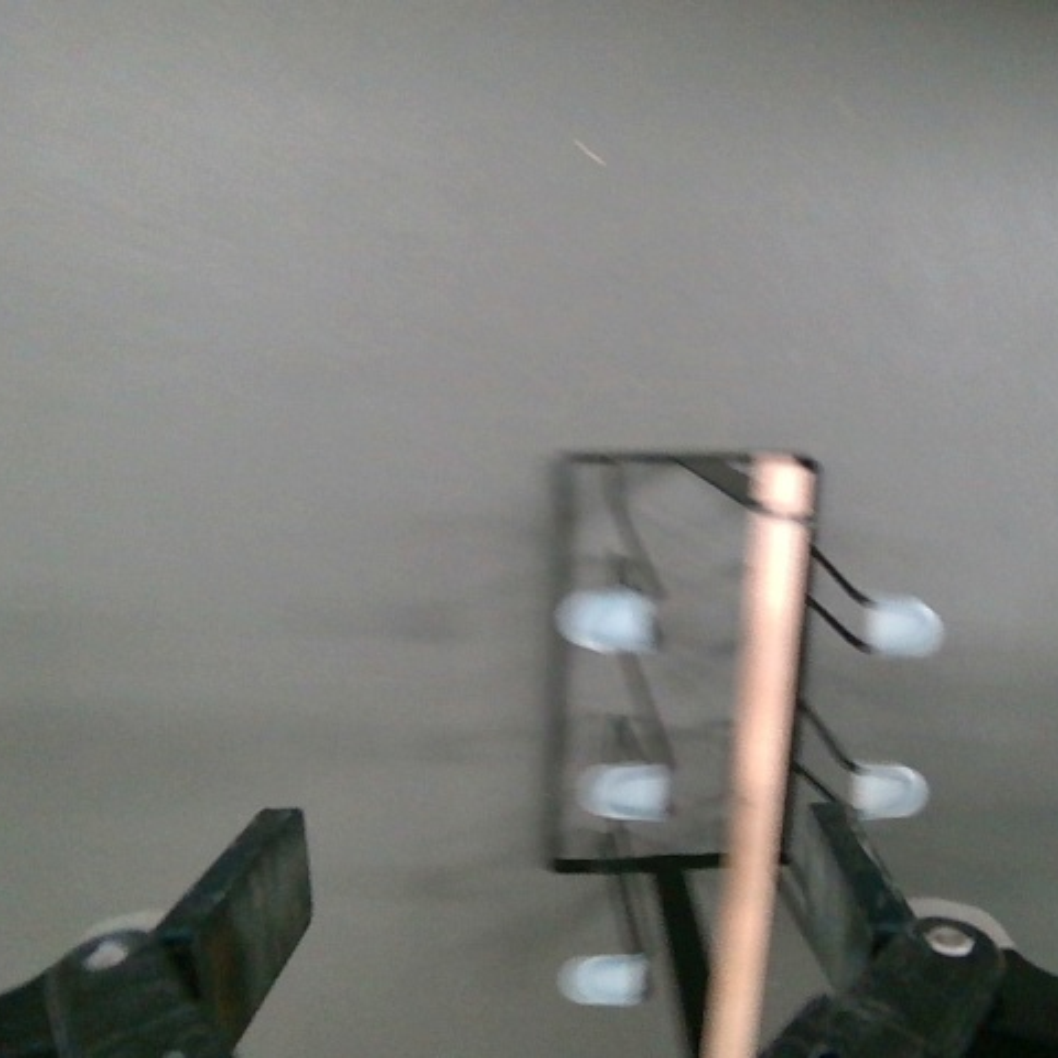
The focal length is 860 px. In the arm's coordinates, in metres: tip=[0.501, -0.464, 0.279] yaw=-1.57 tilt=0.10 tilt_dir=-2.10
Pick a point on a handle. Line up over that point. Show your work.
Handle: pixel (761, 752)
Going straight down, the gripper lands at: (545, 583)
Error right in the image ≈ 0.064 m
Error up in the image ≈ -0.017 m
Image right, in the arm's axes = (cos(yaw), sin(yaw)) = (cos(-1.57), sin(-1.57)) = (0.001, -1.000)
Image up, in the arm's axes = (-sin(yaw), cos(yaw)) = (1.000, 0.001)
Move = error right * image right + error up * image up = 0.064 * (0.001, -1.000) + (-0.017) * (1.000, 0.001) = (-0.017, -0.064) m
Goal = tip + move = (0.501, -0.464) + (-0.017, -0.064) = (0.484, -0.528) m
Length of the move = sqrt((-0.017)^2 + (-0.064)^2) = 0.066 m
Lined up before the move (within 0.02 m)? 0.066 >= 0.02, so no
